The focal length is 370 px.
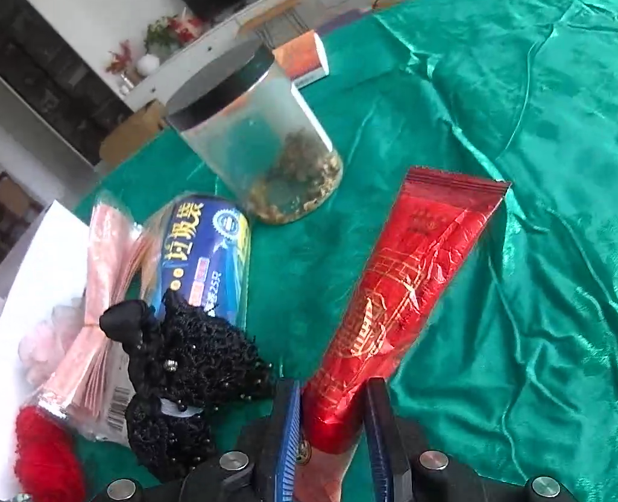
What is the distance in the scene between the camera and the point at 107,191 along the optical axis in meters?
0.625

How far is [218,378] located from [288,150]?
0.484ft

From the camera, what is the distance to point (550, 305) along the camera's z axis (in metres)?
0.141

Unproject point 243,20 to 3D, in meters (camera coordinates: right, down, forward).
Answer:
(-0.487, -1.694, 2.316)

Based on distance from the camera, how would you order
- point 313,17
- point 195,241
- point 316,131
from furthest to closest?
1. point 313,17
2. point 316,131
3. point 195,241

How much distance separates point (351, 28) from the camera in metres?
0.485

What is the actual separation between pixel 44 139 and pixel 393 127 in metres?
4.698

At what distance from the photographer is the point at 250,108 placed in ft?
0.688

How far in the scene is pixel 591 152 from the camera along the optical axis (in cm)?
17.3

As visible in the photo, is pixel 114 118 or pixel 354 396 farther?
pixel 114 118

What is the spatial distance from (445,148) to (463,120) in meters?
0.033

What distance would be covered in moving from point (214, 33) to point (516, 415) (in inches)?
115.44

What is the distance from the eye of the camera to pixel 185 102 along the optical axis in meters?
0.208

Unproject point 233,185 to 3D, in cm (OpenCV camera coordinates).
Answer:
(-5.4, -4.7, 26.0)

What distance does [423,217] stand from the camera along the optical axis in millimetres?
118

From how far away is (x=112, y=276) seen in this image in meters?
0.267

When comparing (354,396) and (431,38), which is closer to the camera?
(354,396)

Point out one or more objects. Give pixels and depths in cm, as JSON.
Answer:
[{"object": "red packet", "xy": [394, 317], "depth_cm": 10.8}]
